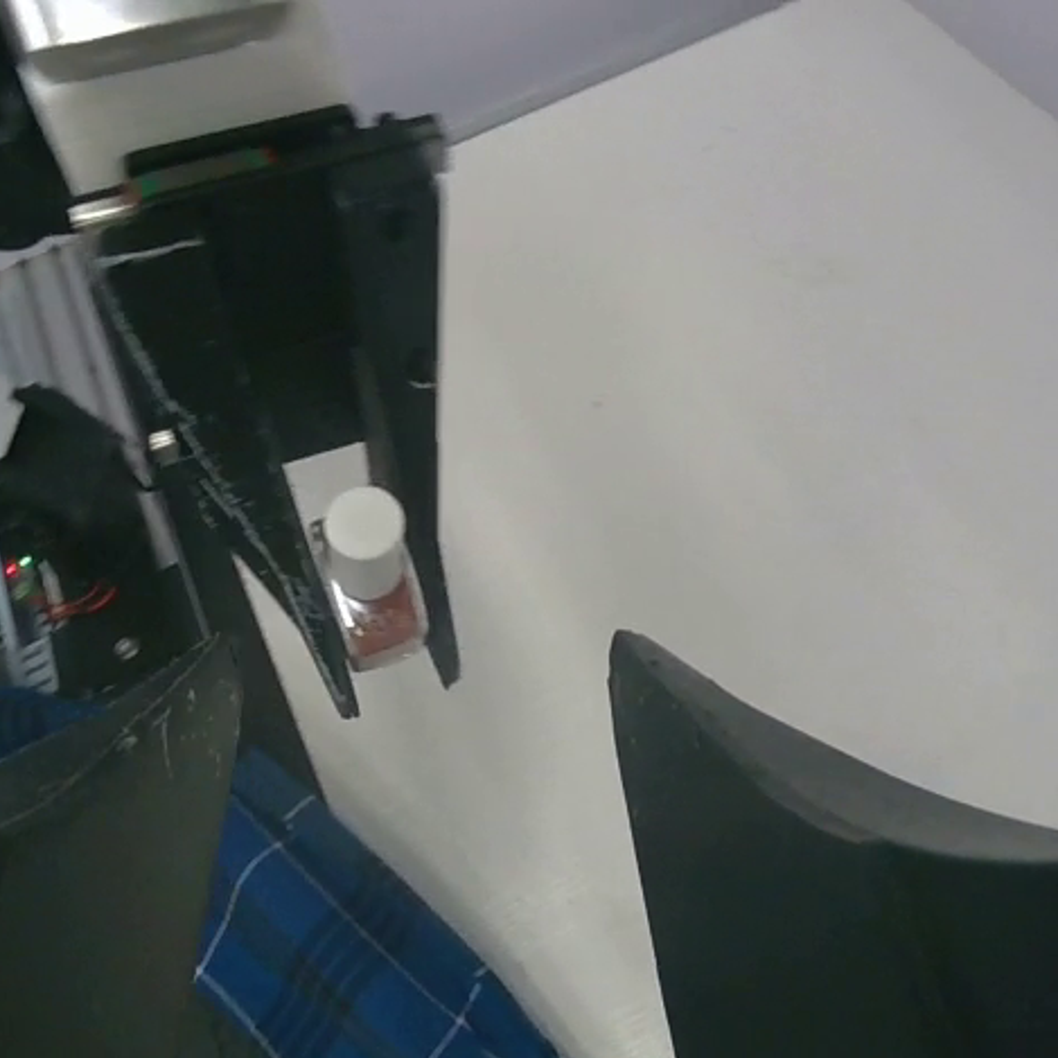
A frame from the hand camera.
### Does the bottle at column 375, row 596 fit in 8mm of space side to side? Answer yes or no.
No.

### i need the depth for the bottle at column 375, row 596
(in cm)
19

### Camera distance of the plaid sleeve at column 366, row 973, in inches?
17

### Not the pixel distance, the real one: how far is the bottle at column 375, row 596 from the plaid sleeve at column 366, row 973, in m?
0.30

